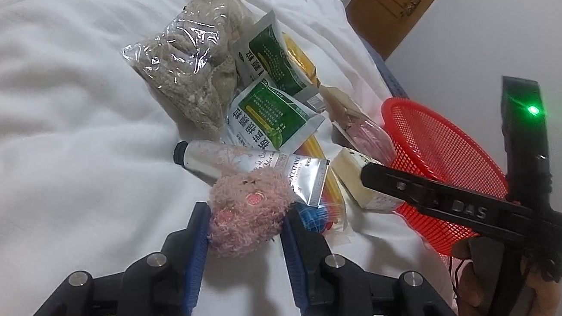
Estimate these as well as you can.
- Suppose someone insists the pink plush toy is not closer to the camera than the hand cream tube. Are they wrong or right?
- wrong
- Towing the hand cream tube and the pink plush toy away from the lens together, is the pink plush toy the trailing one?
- yes
